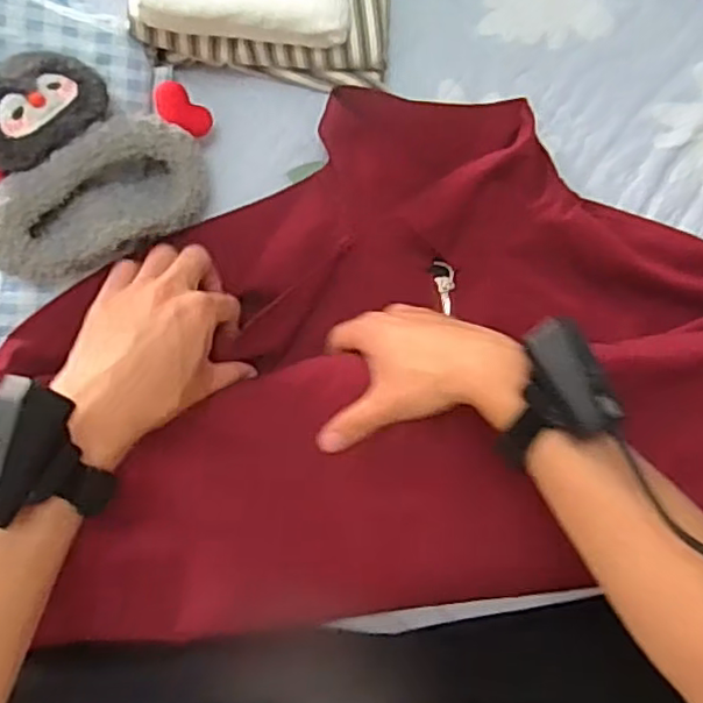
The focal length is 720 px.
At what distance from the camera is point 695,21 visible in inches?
23.82

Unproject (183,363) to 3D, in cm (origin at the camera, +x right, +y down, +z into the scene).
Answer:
(-10.2, 0.6, 47.1)

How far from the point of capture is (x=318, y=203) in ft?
1.85

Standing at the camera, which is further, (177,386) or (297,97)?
(297,97)

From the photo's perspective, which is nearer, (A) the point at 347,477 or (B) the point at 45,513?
(B) the point at 45,513

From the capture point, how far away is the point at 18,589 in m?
0.39

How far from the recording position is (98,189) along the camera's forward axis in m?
0.53

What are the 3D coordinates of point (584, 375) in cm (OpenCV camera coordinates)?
(13.1, 1.3, 38.7)

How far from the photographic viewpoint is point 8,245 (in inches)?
19.39

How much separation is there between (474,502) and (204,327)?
269 mm

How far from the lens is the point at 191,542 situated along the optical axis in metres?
0.56

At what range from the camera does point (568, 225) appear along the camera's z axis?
554 millimetres

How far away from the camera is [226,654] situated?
0.62 metres

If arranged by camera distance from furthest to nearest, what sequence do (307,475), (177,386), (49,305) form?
(307,475) > (49,305) > (177,386)

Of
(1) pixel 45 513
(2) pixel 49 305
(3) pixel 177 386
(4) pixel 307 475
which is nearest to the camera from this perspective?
(1) pixel 45 513

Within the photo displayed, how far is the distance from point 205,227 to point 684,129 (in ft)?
1.41

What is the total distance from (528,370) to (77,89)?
358 mm

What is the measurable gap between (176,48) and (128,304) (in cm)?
21.7

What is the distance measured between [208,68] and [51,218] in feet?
0.61

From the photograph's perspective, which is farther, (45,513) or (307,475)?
(307,475)

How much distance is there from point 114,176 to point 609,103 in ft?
1.37

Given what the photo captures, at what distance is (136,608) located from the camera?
535 millimetres

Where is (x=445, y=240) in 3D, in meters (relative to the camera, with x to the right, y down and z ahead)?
(0.079, -0.092, 0.575)
